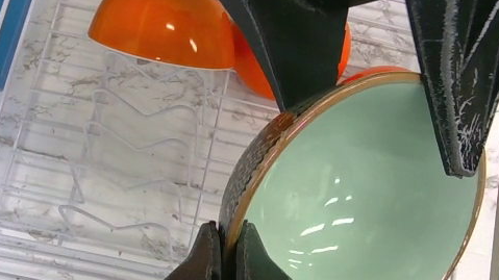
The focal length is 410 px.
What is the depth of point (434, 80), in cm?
12.8
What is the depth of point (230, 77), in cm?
40.0
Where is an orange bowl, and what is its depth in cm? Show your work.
Location: (159, 16)
Endpoints: (101, 2), (231, 33)
Size in pixels = √((231 − 101)² + (33 − 2)²) = 134 px
Real size ≈ 9.8 cm
Distance = focal length × real size ÷ size in pixels = 410 × 9.8 ÷ 134 = 30.0 cm
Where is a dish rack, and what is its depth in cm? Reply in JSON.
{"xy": [71, 182], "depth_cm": 37.8}
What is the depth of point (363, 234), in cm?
19.3
